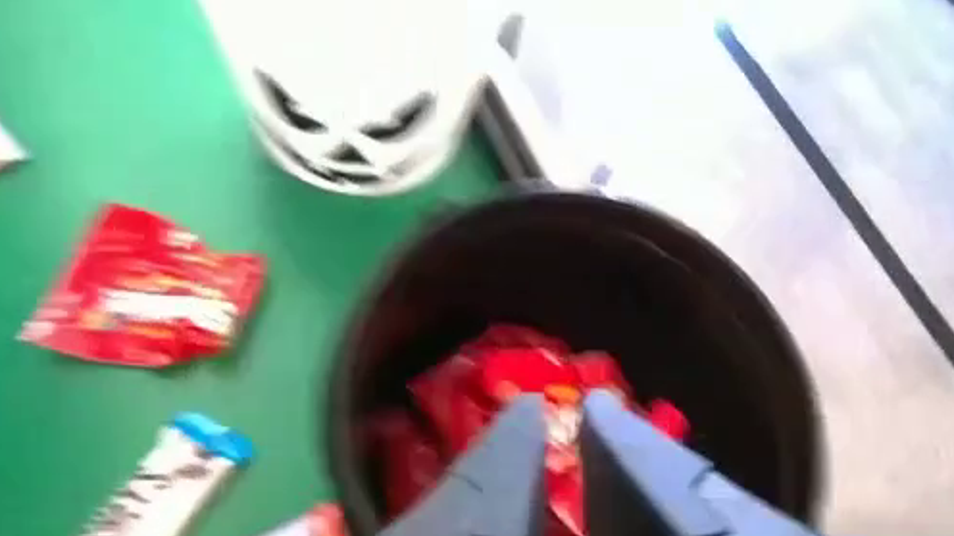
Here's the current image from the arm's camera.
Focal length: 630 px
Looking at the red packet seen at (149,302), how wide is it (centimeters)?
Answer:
That'd be about 7.7 cm.
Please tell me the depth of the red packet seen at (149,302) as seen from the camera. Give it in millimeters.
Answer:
Its depth is about 267 mm.
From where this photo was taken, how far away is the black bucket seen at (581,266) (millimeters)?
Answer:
Close to 235 mm.
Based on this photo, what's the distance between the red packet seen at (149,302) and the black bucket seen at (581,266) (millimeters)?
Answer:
~185 mm
